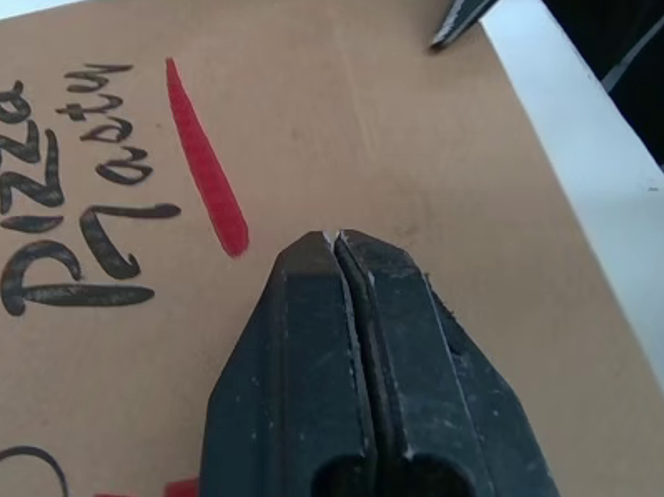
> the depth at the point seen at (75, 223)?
The camera is 11.7cm from the point seen at (75, 223).
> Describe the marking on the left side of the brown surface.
It has handwritten words in thick black strokes, running sideways, and one of them reads "Pizza".
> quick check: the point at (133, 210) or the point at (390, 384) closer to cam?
That's the point at (390, 384).
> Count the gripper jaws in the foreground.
Two
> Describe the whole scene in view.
A dark gripper with its jaws nearly closed points at a flat brown surface that looks like cardboard. The surface has black handwriting on the left and a tapered red shape near the middle. A white area runs along the right side, with something dark in the top right corner.
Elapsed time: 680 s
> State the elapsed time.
The elapsed time is 680 s.
